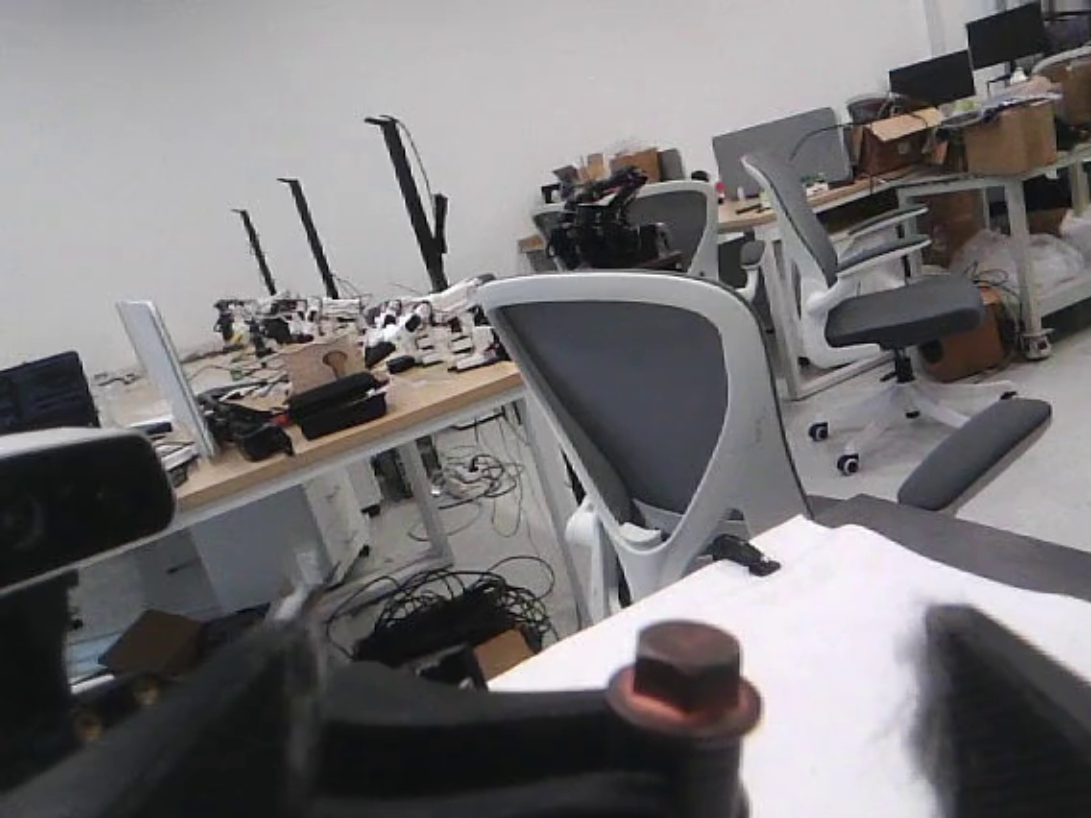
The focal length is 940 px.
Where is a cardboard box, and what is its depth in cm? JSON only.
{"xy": [894, 143], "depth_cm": 338.7}
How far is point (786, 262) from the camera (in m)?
3.104
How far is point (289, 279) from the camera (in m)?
4.370
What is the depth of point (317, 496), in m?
3.010
